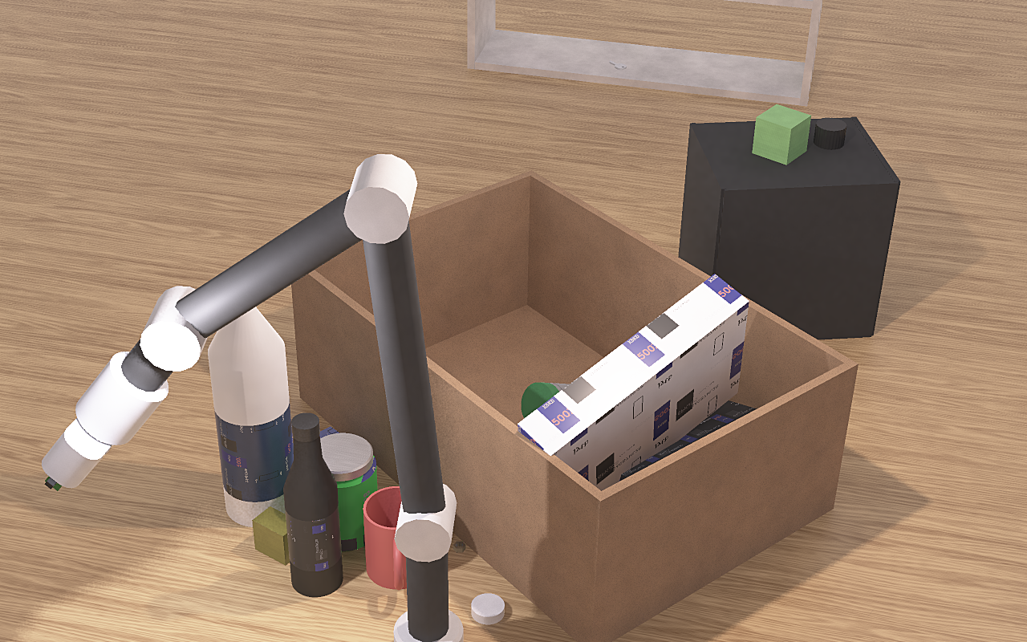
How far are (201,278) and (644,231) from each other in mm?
705

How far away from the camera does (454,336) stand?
7.154 feet

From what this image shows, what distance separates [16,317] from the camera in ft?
7.251

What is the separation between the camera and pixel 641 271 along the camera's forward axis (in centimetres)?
200.7

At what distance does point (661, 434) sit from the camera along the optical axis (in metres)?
1.782

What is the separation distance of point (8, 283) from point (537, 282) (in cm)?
80.1

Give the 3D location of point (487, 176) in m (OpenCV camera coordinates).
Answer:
(-0.045, -0.246, 2.593)

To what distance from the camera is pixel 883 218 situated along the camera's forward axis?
2090mm

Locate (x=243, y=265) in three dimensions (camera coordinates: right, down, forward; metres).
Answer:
(-0.250, -0.052, 1.405)

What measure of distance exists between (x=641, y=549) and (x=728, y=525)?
0.472 feet

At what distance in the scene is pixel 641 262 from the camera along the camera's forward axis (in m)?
2.000

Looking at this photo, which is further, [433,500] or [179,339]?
[433,500]

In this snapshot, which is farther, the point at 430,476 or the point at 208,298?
the point at 430,476

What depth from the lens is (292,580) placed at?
68.72 inches

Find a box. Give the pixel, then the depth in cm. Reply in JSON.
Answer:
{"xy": [647, 388], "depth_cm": 167.4}

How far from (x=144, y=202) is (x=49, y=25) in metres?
0.813

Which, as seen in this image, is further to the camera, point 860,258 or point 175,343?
point 860,258

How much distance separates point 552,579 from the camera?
1681 millimetres
